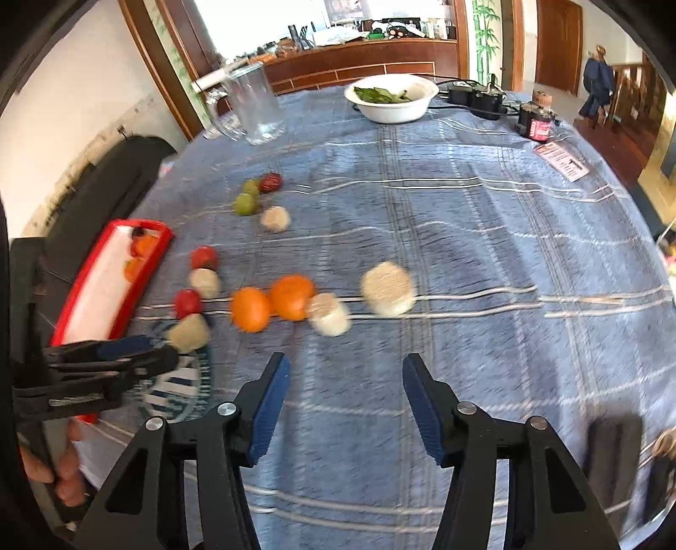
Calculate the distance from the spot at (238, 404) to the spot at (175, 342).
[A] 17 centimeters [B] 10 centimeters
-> A
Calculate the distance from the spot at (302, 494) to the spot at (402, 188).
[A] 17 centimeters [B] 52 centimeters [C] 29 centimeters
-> C
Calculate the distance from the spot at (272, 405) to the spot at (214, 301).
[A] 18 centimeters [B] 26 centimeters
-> A
